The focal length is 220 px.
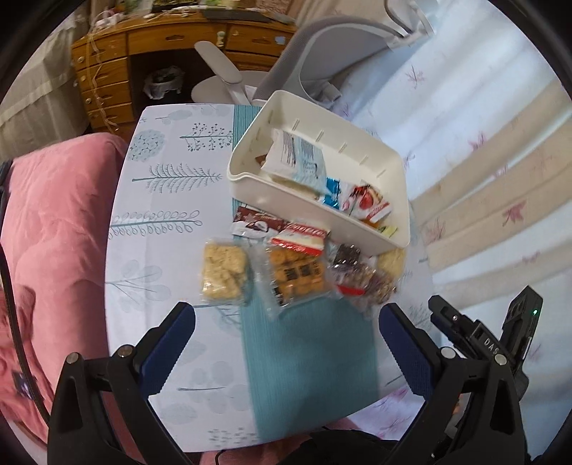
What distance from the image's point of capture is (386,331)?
0.324 ft

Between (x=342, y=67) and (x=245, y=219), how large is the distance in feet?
2.290

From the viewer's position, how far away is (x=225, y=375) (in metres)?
0.259

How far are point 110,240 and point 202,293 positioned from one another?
17.4 cm

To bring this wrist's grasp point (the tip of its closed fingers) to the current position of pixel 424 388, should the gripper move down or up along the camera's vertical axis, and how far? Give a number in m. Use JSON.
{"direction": "down", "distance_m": 0.021}

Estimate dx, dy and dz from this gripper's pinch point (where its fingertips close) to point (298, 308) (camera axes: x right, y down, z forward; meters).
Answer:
(0.022, 0.066, 0.198)

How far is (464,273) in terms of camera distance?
37.4 cm

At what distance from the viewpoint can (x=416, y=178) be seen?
19.01 inches

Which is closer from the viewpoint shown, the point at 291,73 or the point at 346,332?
the point at 346,332

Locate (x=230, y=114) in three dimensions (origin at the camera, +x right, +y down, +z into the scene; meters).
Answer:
(-0.121, -0.285, 0.421)

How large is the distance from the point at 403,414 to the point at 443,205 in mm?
582

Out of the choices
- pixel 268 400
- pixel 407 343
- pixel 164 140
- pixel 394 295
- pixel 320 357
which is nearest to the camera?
pixel 407 343

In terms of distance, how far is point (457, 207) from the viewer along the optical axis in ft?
1.213

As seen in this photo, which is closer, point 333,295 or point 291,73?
point 333,295

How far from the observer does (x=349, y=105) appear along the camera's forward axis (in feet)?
2.474

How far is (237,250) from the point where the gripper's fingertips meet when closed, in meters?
0.182

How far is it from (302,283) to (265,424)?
22.9 centimetres

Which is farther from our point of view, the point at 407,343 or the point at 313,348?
the point at 313,348

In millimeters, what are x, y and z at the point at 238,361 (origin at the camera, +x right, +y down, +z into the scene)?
(-65, 168, 272)

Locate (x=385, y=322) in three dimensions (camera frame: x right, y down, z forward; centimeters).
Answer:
(5.3, 4.2, 10.1)

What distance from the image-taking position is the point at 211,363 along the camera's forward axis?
0.259 metres

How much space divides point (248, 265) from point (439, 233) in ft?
1.442

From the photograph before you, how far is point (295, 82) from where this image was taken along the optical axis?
48.7 cm

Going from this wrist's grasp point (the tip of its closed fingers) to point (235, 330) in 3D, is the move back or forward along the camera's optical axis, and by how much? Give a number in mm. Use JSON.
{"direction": "forward", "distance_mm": 156}

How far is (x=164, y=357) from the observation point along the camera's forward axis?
73 mm

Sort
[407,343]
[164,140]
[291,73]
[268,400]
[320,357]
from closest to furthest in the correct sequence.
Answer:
1. [407,343]
2. [268,400]
3. [320,357]
4. [164,140]
5. [291,73]

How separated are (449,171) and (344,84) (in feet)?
1.745
